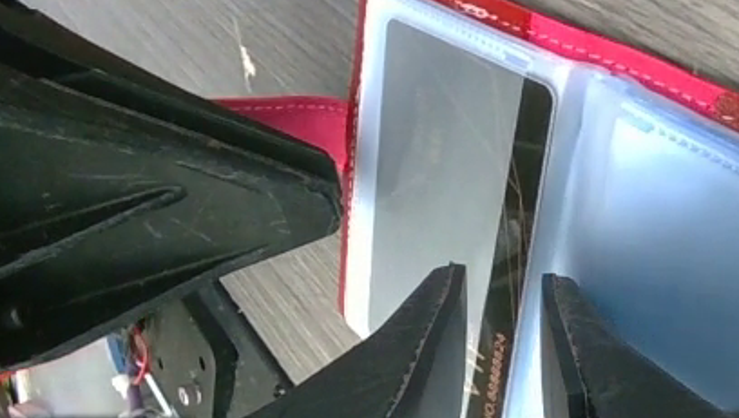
Query: Is point (598, 29) at less than 10 inches from the camera? True or false?
Result: True.
Query: Is point (377, 131) at less than 10 inches from the camera? True or false?
Result: True.
Query: Is point (212, 263) at less than 5 inches from the camera? True or false?
Result: False.
Query: Is point (611, 232) at less than 4 inches from the camera? True or false?
Result: False.
Query: Is point (480, 82) at less than 5 inches from the camera? True or false?
Result: False.
Query: Is point (363, 151) at less than 3 inches from the camera? True or false?
Result: False.
Query: What's the z-distance of point (323, 2) from the camera? Answer in inches. Round it.
Result: 8
